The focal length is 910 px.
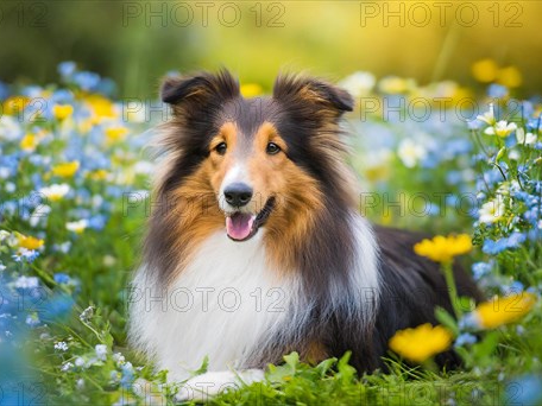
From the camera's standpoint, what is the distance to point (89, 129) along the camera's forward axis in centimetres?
730

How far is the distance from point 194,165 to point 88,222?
1.38m

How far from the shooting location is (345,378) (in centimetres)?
394

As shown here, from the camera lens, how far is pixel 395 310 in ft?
15.5

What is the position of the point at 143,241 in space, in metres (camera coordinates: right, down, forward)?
(-0.69, 0.21, 4.87)

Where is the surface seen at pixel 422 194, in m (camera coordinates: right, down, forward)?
(1.30, -0.08, 7.84)

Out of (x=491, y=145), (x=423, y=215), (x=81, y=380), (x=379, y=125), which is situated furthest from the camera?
(x=379, y=125)

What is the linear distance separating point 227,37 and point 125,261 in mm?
8970

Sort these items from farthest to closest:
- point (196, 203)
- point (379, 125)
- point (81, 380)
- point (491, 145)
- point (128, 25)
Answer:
point (128, 25), point (379, 125), point (491, 145), point (196, 203), point (81, 380)

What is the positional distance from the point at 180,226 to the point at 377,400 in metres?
1.37

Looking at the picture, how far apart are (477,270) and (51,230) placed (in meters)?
3.08

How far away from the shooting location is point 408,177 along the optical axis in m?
8.21

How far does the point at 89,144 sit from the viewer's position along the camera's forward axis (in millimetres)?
7215

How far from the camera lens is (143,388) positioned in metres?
4.08

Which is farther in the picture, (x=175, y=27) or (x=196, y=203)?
(x=175, y=27)

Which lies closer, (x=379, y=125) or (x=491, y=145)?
(x=491, y=145)

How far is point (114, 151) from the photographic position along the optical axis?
7.39m

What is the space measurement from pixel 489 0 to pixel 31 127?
8612mm

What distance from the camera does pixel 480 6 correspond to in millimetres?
13193

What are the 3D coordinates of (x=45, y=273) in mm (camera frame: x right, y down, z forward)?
(-1333, 419, 5343)

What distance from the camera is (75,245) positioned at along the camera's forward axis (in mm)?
6028

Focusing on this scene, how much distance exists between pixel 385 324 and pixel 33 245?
1886 mm

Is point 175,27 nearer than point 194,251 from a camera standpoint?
No
